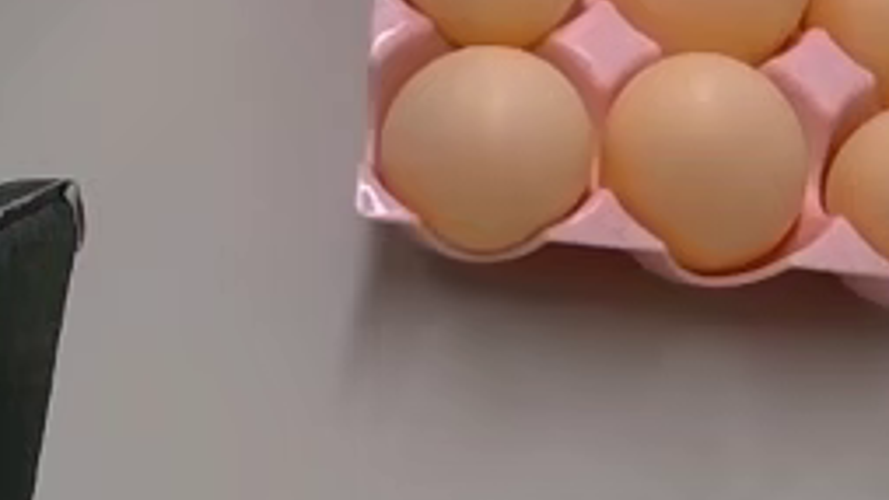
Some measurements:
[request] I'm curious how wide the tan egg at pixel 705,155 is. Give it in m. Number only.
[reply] 0.041
